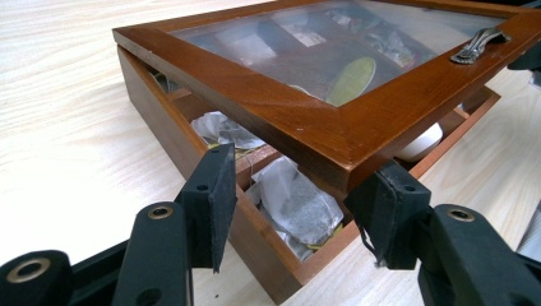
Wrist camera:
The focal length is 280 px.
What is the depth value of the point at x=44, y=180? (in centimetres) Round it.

Roughly 17 centimetres.

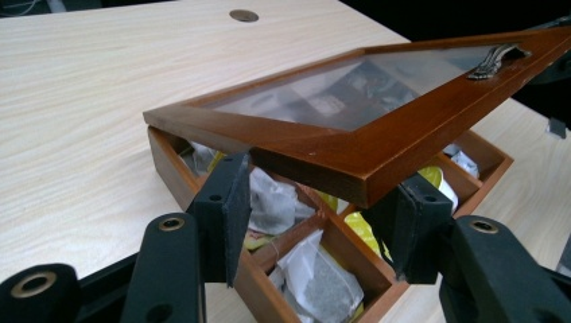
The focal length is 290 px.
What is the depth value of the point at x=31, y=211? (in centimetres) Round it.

Roughly 21 centimetres.

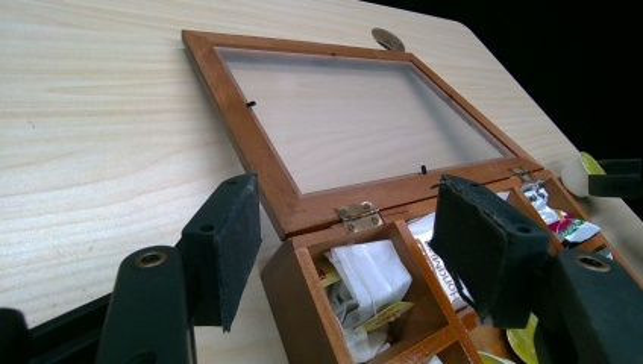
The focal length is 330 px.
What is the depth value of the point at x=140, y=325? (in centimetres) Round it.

Roughly 5 centimetres.

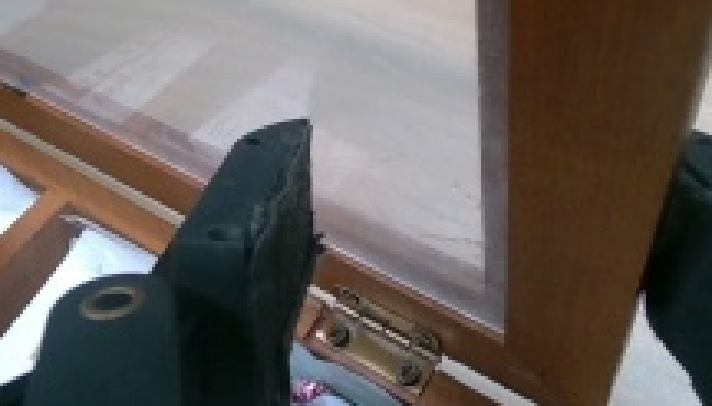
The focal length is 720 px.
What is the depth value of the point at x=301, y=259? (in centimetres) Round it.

Roughly 9 centimetres.

